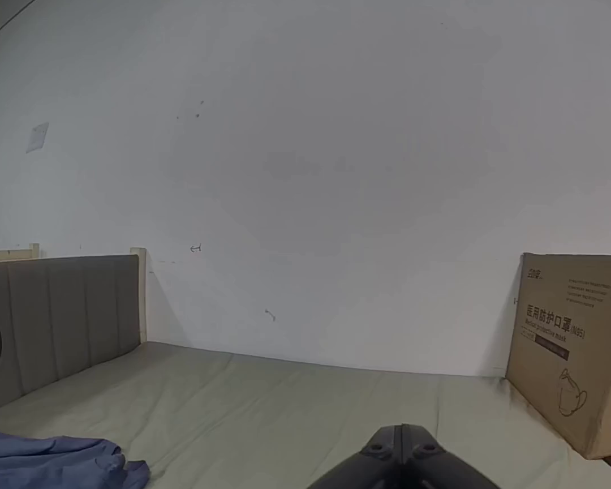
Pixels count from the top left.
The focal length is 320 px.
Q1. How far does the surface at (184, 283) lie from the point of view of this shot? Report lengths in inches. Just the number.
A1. 49.9

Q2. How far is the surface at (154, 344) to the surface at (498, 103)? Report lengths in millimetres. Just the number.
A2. 1656

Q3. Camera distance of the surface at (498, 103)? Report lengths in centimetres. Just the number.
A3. 102.1

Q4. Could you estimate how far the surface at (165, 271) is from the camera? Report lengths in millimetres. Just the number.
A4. 1290

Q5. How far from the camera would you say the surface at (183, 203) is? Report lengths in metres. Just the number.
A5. 1.280

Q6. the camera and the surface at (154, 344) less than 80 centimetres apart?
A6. no

